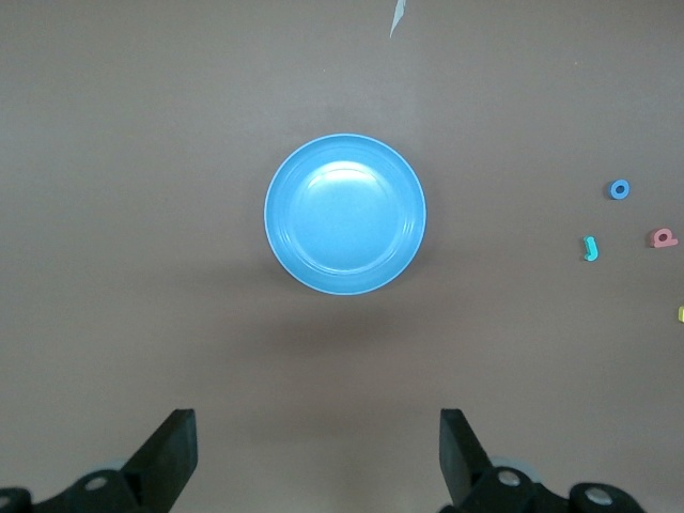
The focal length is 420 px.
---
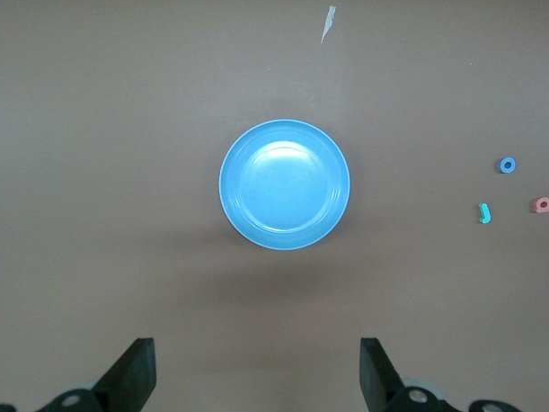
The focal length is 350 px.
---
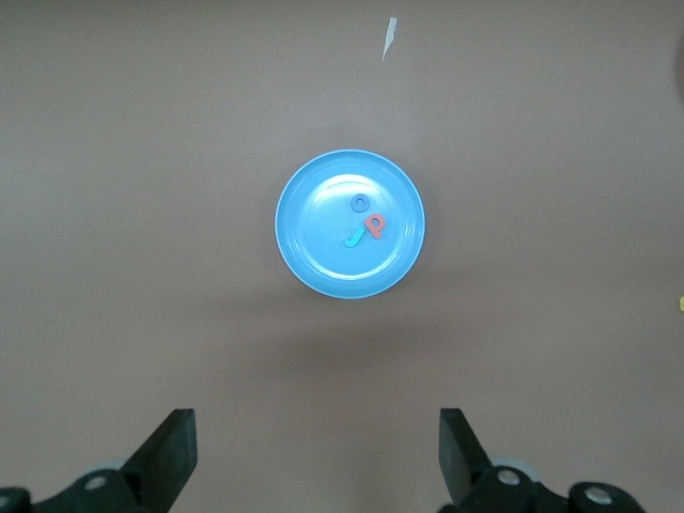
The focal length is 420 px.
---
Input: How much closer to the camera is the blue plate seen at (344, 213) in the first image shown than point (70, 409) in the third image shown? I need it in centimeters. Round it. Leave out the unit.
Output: 9
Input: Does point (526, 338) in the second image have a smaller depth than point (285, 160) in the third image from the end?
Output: Nope.
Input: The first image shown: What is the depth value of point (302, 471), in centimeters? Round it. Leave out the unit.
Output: 60
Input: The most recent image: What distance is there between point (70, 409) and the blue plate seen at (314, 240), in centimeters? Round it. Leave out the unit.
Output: 45
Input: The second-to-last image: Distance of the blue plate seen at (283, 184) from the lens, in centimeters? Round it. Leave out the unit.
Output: 54
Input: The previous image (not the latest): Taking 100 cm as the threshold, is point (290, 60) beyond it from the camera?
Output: Nope.
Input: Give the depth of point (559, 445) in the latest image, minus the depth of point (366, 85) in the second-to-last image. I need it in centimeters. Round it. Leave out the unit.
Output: 9
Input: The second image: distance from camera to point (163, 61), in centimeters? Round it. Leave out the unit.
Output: 52
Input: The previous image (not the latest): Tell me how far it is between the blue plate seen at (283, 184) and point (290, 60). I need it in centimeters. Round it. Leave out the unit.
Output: 19
